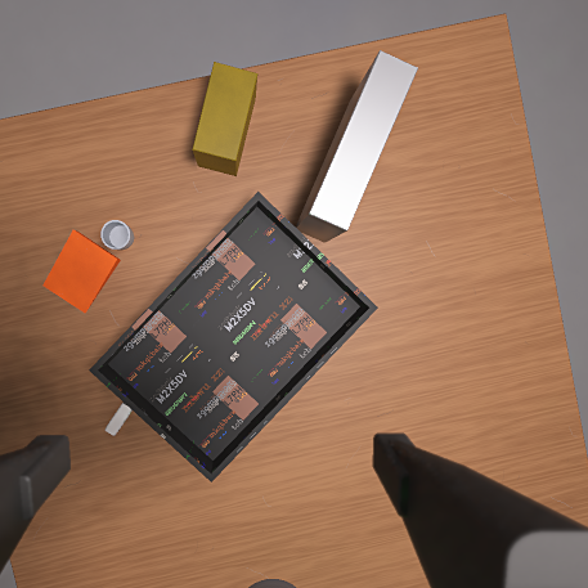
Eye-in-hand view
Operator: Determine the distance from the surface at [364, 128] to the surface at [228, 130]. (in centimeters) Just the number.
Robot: 13
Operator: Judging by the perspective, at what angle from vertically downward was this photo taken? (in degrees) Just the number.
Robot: 7
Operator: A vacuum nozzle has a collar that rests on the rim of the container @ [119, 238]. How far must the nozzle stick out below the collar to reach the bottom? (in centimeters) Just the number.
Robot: 2
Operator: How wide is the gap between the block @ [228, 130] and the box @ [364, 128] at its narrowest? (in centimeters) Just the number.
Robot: 9
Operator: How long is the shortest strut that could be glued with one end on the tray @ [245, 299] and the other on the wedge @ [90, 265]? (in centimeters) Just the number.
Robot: 5
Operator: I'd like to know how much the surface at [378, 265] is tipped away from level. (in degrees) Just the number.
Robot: 0
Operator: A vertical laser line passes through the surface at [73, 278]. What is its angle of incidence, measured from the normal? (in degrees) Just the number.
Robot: 12
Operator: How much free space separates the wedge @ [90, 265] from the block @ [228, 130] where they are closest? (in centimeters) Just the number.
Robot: 14
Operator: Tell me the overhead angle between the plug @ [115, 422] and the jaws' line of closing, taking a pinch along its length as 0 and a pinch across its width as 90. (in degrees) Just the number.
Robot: 55
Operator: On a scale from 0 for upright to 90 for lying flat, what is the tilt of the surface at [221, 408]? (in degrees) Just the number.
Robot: 90
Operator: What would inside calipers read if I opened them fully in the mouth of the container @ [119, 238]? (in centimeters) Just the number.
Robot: 3
